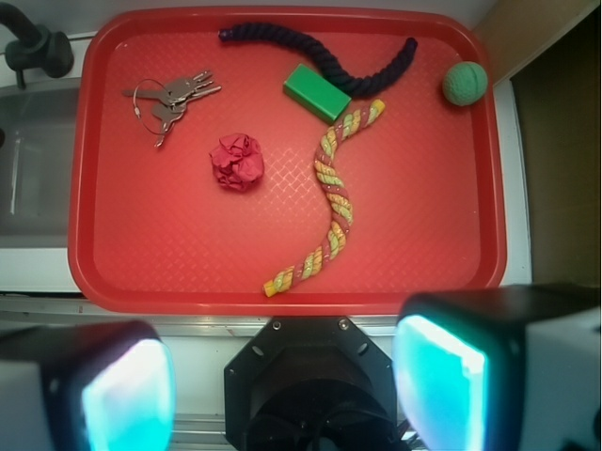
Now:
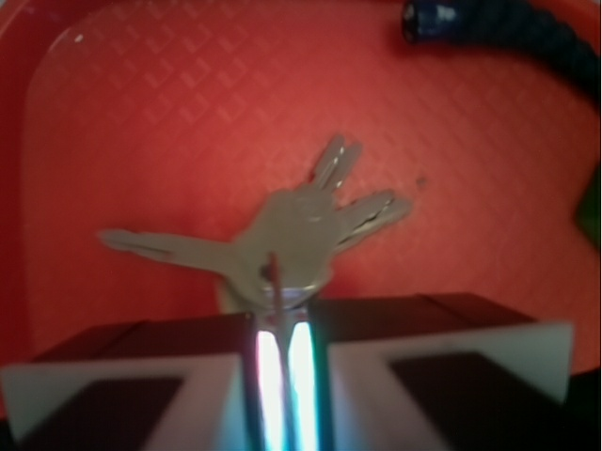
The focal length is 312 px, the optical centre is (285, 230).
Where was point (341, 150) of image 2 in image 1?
[206, 73]
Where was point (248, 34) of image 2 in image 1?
[179, 40]
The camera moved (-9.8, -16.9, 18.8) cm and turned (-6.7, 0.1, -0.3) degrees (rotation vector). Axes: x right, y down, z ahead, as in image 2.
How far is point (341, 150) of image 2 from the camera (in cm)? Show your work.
Match in image 1: (206, 73)
Lens distortion: small
Without the rotation = (206, 73) rotated by (6.7, -0.1, 0.3) degrees = (201, 24)
Disparity in x = 201 - 341 = -140 px
Pixels from centre = 201 - 285 = -84 px
Depth = (focal length × move right - pixels from centre × move ahead) / disparity = (312 × (-9.8) - (-84) × 18.8) / (-140) = (-3057.6 - (-1579.2)) / (-140) = -1478.4 / (-140) = 10.6 cm
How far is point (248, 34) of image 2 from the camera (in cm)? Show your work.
Match in image 1: (179, 40)
Lens distortion: too large to triangulate
Depth by eye ≈ 9.7 cm
